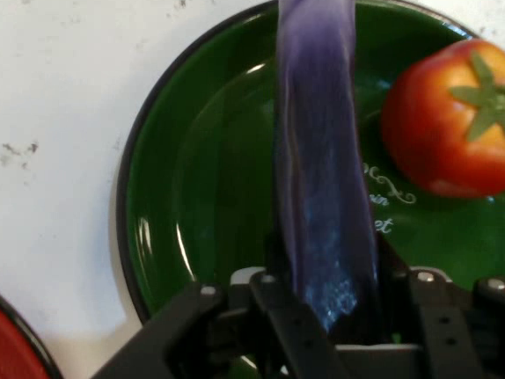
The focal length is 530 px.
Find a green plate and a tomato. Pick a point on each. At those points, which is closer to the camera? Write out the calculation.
Green plate: at (195, 218), depth ≈ 26.0 cm
Tomato: at (445, 110), depth ≈ 23.3 cm
Depths: 23.3 < 26.0
Answer: tomato
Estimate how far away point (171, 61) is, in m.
0.29
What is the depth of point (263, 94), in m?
0.28
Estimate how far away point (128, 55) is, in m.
0.29
